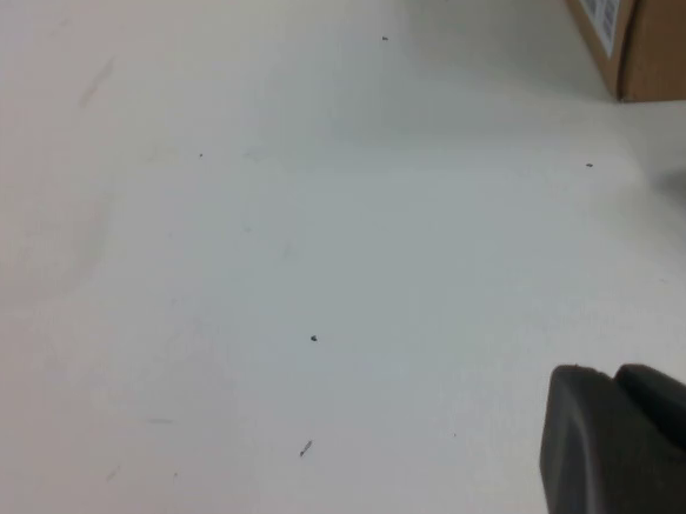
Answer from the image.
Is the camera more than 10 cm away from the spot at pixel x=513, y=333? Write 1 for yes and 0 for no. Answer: 1
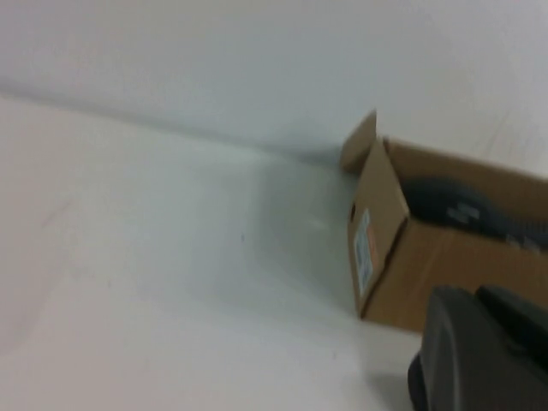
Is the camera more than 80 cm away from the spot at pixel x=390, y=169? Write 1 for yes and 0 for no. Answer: 0
